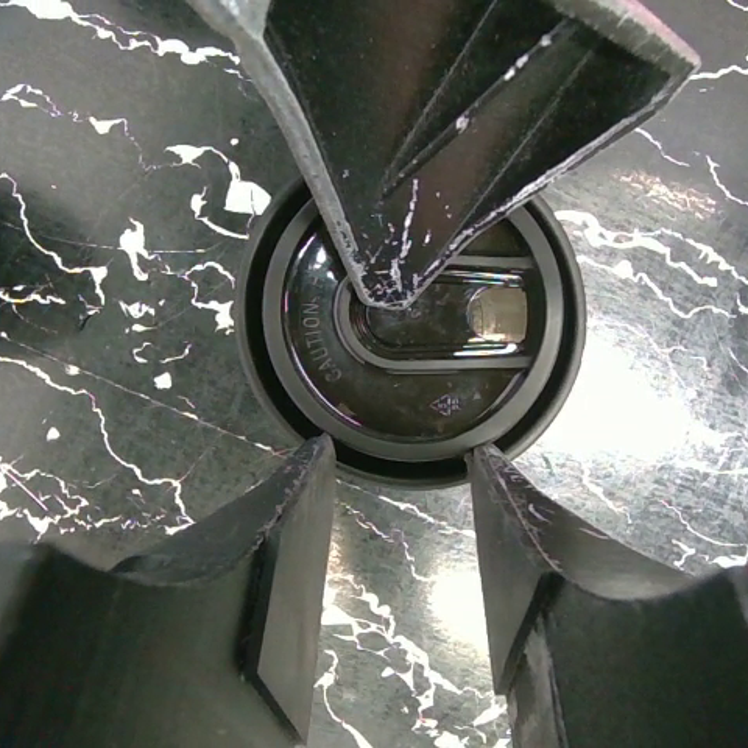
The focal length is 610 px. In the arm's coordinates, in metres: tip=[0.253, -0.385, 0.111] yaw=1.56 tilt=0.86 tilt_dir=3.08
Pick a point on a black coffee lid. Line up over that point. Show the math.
Black coffee lid: at (463, 370)
Spot straight below the gripper: (407, 458)
Offset right in the image ~ 0.013 m
Offset up in the image ~ 0.021 m
Image right, in the arm's axes = (cos(yaw), sin(yaw)) = (cos(1.56), sin(1.56)) = (0.011, 1.000)
Image up, in the arm's axes = (-sin(yaw), cos(yaw)) = (-1.000, 0.011)
Move = offset right * image right + offset up * image up = 0.013 * (0.011, 1.000) + 0.021 * (-1.000, 0.011) = (-0.021, 0.013) m
New position = tip + move = (0.253, -0.385) + (-0.021, 0.013) = (0.232, -0.372) m
Distance to move = sqrt((-0.021)**2 + 0.013**2) = 0.025 m
Lined up to begin with (within 0.02 m)? 0.025 >= 0.02, so no
